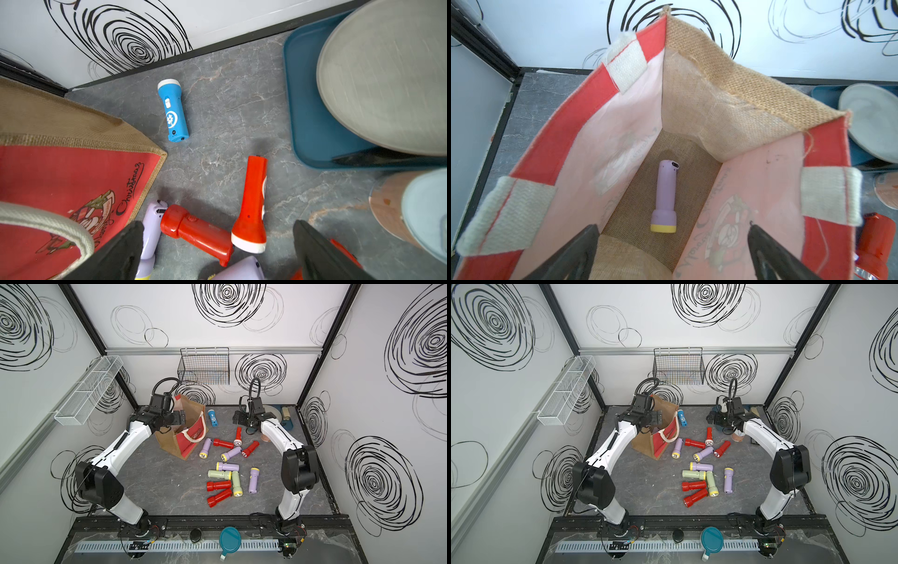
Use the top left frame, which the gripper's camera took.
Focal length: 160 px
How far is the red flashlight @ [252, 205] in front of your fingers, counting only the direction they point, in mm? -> 91
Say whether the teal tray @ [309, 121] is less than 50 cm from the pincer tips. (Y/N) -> Y.
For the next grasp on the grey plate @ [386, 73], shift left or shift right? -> right
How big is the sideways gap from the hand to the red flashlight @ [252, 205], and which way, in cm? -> 4.5 right
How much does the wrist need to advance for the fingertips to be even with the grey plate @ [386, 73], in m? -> 0.158
